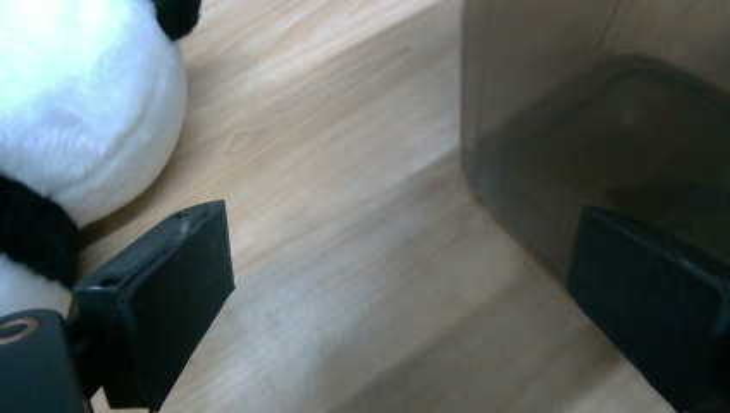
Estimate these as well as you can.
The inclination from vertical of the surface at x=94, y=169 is 3 degrees.
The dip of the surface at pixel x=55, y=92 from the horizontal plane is 56 degrees.
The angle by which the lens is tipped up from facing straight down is 30 degrees.
